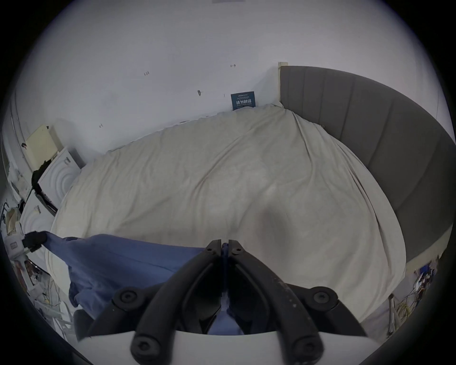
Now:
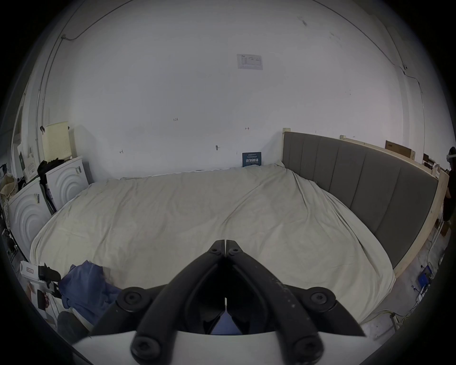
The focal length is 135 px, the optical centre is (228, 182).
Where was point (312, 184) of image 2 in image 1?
[319, 129]
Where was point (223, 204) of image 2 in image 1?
[202, 159]
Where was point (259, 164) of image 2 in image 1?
[253, 105]
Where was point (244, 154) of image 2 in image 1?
[233, 95]
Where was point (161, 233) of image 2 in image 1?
[133, 209]
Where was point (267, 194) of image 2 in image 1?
[258, 141]
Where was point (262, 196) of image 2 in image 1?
[252, 145]
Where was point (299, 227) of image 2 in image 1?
[299, 189]
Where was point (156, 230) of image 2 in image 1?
[128, 207]
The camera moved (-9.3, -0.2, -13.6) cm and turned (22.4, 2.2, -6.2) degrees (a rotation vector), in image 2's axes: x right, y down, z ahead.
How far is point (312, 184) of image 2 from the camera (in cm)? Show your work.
In image 1: (319, 129)
Lens distortion: too large to triangulate
Depth by eye: about 63.9 cm
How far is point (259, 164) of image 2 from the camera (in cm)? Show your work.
In image 1: (253, 105)
Lens distortion: too large to triangulate
Depth by eye: about 122.1 cm
